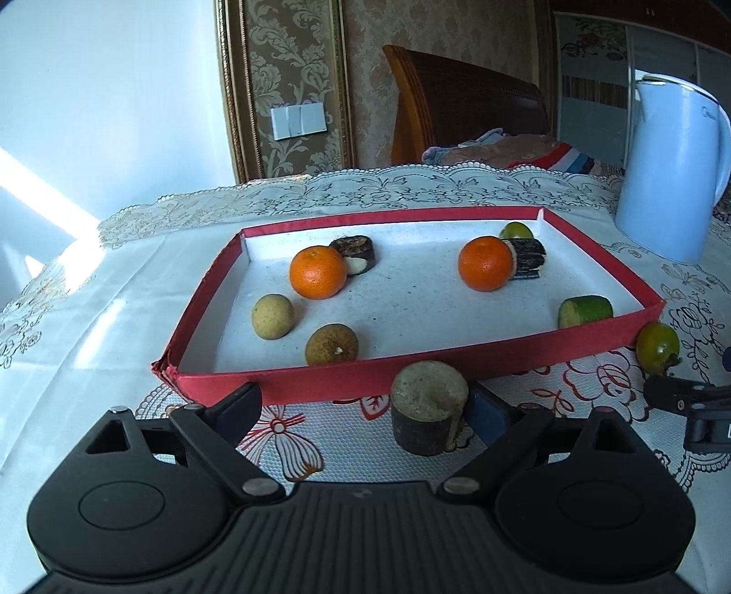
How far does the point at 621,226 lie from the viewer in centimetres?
35.5

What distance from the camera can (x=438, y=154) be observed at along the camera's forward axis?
3.624 feet

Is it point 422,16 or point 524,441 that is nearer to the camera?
point 524,441

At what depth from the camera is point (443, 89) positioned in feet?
3.70

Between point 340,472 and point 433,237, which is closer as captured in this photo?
point 340,472

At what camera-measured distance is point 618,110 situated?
2.18 metres

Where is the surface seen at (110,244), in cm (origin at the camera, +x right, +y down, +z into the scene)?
(-38.7, -9.4, 41.9)

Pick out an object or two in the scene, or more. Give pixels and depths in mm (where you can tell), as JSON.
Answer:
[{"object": "green tomato", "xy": [657, 346]}, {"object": "green fruit", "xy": [515, 230], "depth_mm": 275}, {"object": "red-rimmed tray", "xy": [320, 386], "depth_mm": 165}, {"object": "light blue kettle", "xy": [672, 169]}]

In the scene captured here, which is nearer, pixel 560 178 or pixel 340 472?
pixel 340 472

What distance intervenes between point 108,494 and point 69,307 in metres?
0.36

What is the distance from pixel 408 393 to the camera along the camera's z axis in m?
0.13

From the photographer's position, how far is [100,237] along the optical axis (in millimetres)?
467

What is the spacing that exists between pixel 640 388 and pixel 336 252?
0.24 meters

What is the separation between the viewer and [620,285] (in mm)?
218

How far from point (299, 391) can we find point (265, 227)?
7.52 inches

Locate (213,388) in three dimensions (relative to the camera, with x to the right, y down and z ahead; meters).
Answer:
(-0.074, 0.041, 0.156)

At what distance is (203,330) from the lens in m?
0.21

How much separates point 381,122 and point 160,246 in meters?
0.99
